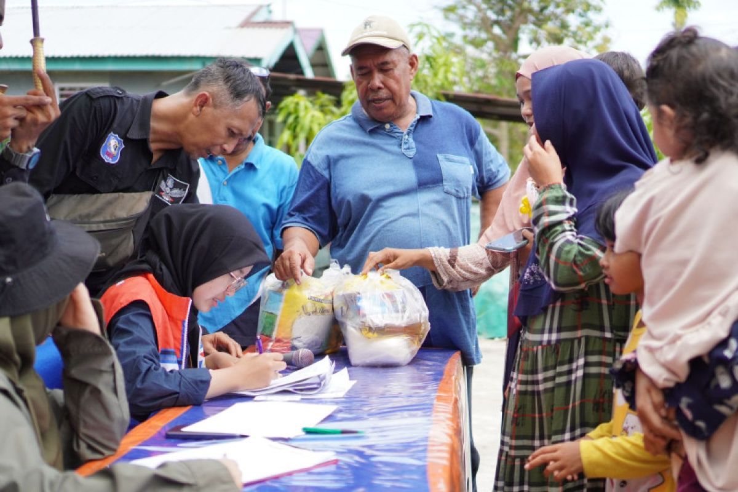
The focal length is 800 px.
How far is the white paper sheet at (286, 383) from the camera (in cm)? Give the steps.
Edges: (237, 393), (328, 356)
Actual size parallel to the image plane ≈ 29.7 cm
Size in pixels = √((328 − 237)² + (393 − 356)²) = 98 px
Distance from the camera = focal length × actual size / size in pixels = 800 × 29.7 / 98 = 242.4 cm
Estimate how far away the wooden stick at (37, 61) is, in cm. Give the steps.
Edges: (38, 36), (40, 91)
Actual size parallel to the image plane ≈ 17.4 cm
Size in pixels = √((40 − 38)² + (91 − 36)²) = 55 px
Distance from the camera = focal length × actual size / size in pixels = 800 × 17.4 / 55 = 253.1 cm
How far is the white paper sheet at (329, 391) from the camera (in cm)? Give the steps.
Edges: (254, 399), (347, 369)
Actual size parallel to the image plane ≈ 29.0 cm
Size in pixels = √((347 − 254)² + (399 − 369)²) = 98 px
Distance from the camera = focal length × actual size / size in pixels = 800 × 29.0 / 98 = 236.7 cm
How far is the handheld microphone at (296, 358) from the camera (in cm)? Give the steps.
Edges: (283, 361), (314, 355)
Actual size parallel to the image plane ≈ 10.4 cm
Size in pixels = √((314 − 283)² + (361 − 355)²) = 32 px
Distance from the camera = focal length × actual size / size in pixels = 800 × 10.4 / 32 = 260.0 cm
